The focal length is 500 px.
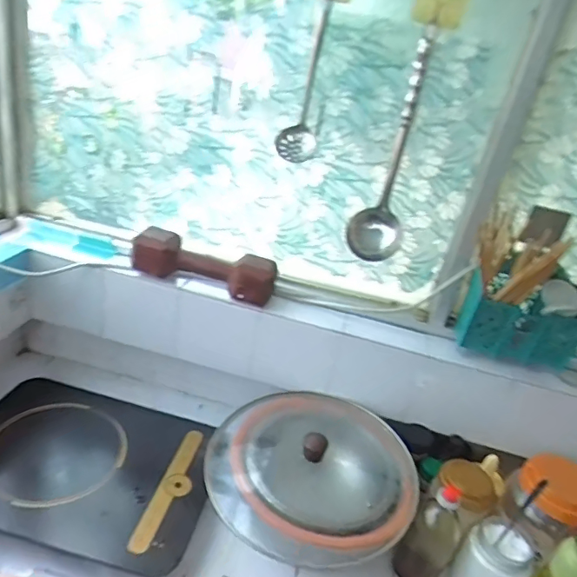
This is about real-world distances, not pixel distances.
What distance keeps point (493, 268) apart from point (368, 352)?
254 mm

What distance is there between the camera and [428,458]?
885 mm

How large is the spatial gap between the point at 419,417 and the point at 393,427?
12.6 cm

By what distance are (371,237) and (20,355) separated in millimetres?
794

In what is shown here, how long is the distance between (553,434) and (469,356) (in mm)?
215

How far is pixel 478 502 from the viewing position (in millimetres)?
786

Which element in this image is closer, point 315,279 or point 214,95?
point 214,95

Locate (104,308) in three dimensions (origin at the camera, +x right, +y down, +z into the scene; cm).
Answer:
(-35.1, 3.9, 96.1)

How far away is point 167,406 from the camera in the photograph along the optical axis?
1.071 meters

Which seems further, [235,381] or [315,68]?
[235,381]

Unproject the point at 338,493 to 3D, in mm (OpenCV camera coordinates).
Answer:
(74, 305, 750)

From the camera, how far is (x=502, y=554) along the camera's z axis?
71.4 cm

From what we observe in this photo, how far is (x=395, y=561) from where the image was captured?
2.585 feet

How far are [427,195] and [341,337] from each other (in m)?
0.287

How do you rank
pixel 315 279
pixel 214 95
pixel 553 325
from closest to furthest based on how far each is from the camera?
pixel 553 325, pixel 214 95, pixel 315 279

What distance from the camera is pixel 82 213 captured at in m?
0.995

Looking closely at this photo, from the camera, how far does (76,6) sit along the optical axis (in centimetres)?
83.1

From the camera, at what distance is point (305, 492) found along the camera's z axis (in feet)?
2.481

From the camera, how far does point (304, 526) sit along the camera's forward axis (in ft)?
2.274

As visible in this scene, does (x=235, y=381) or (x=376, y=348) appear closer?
(x=376, y=348)

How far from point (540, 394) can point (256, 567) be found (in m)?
0.538

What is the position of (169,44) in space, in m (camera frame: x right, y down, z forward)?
(-0.197, -0.404, 0.835)

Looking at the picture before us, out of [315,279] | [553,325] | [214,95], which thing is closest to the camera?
[553,325]
